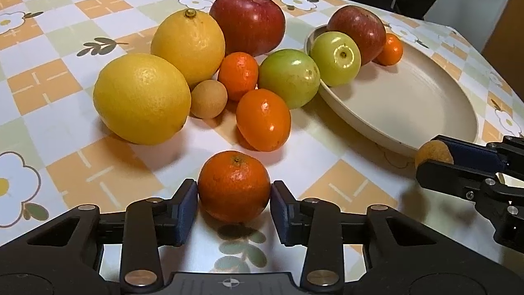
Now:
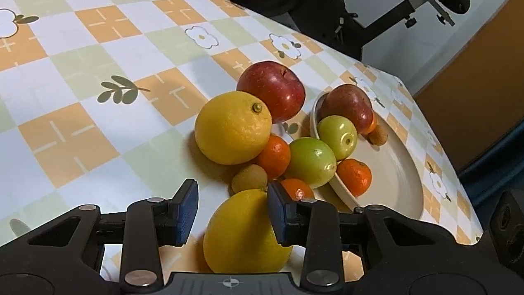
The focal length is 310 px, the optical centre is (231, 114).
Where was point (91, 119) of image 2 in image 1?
[66, 68]
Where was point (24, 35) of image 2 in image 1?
[29, 24]
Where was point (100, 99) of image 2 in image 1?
[78, 54]
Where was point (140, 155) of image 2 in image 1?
hidden
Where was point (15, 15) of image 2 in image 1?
[25, 13]
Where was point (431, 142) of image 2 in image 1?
[495, 82]
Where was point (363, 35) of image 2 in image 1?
[419, 4]
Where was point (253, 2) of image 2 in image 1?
hidden
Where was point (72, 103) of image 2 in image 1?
[54, 59]
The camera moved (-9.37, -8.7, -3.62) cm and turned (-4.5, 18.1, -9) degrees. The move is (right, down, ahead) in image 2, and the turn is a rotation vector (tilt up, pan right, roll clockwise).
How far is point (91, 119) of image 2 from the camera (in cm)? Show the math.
In image 1: (66, 68)
Lens distortion: too large to triangulate
Depth by eye ≈ 21.5 cm
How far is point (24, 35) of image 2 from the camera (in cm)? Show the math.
In image 1: (29, 24)
Lens distortion: too large to triangulate
Depth by eye ≈ 22.5 cm
